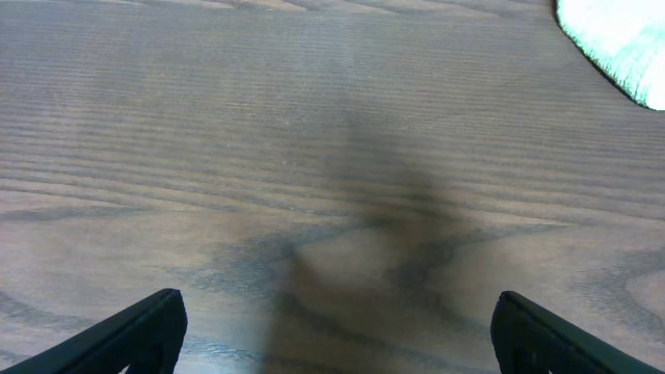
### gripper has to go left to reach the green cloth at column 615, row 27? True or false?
False.

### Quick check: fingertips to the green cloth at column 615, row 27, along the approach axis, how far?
0.225 m.

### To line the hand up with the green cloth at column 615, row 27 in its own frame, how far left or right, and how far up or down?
0.224 m right; 0.070 m up.

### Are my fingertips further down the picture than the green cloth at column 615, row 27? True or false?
True.

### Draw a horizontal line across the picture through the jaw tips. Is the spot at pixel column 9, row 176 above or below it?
Above.

